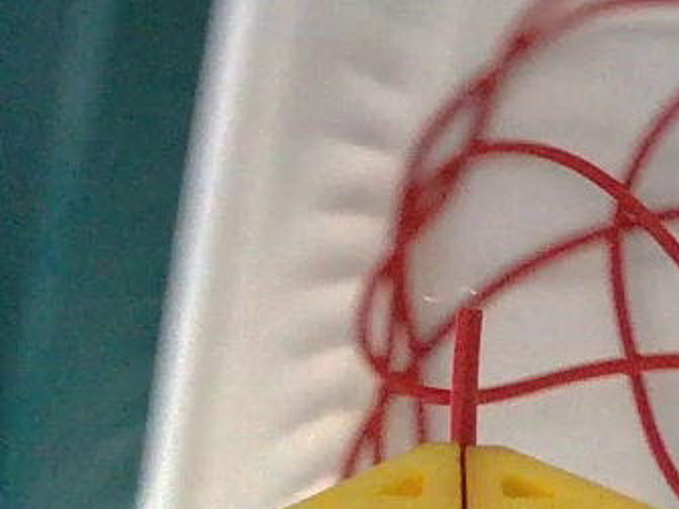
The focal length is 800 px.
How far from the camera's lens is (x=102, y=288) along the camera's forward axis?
165mm

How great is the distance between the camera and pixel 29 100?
0.228 m

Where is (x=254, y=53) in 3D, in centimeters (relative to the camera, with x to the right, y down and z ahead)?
(-1.4, -3.4, 13.6)

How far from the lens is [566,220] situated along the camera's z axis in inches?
6.88

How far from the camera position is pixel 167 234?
18.8 centimetres

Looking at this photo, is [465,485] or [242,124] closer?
[465,485]

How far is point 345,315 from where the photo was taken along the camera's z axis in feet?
0.606

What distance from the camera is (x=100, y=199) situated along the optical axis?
15.7 centimetres

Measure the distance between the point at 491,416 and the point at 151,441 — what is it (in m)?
0.084

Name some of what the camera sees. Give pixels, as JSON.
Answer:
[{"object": "red cable", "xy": [467, 357]}]

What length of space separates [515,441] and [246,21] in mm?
109

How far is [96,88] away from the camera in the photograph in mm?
146

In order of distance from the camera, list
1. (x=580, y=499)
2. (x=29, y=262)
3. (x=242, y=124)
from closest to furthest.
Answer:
(x=580, y=499) < (x=242, y=124) < (x=29, y=262)

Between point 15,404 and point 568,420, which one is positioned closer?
point 15,404

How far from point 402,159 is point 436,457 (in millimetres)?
109

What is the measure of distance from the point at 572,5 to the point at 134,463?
14.8 centimetres

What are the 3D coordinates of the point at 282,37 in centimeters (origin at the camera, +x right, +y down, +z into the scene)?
(-1.0, -3.8, 14.1)

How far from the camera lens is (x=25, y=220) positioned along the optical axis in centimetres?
22.9
